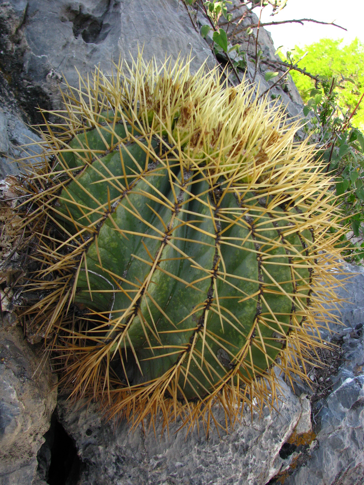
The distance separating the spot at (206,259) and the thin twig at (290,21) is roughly 18.6 inches.
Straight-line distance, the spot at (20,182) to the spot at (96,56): 7.9 inches.
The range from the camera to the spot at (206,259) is 13.9 inches.
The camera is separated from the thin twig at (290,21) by 27.5 inches.
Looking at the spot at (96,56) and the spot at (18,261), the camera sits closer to the spot at (18,261).
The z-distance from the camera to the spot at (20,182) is 16.1 inches.
